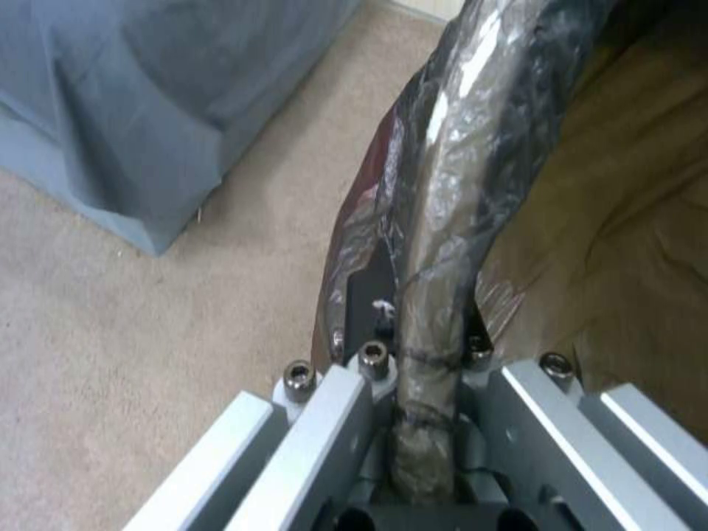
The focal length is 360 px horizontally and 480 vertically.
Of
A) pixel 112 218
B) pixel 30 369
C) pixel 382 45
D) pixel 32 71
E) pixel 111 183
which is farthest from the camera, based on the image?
pixel 382 45

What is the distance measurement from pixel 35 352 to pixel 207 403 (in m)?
0.23

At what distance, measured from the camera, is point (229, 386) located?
0.45m

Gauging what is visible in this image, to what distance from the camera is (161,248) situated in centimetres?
52.7

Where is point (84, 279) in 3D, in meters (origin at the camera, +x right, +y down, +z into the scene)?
(-0.377, 0.008, 0.505)

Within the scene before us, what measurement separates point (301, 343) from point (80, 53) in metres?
0.33

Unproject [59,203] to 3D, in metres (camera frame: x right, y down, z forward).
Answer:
(-0.460, -0.079, 0.562)

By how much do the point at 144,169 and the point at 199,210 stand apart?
0.636ft

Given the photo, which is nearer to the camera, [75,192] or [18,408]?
[75,192]

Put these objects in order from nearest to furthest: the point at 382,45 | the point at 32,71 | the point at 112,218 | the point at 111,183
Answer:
1. the point at 32,71
2. the point at 111,183
3. the point at 112,218
4. the point at 382,45

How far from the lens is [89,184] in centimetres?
36.3

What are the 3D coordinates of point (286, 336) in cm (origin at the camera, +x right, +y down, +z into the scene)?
(-9.1, 6.6, 49.3)

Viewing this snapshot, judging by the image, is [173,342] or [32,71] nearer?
[32,71]

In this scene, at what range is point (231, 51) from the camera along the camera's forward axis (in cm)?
44.9

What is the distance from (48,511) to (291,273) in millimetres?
332

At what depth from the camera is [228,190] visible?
0.60m

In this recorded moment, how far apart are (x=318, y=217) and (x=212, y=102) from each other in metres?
0.21

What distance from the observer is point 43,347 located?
0.45m

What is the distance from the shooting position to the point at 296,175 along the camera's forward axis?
627 millimetres

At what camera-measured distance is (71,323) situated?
0.47 metres

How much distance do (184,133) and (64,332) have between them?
27.0 centimetres

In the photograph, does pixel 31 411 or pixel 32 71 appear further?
pixel 31 411

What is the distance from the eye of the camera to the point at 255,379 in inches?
18.20
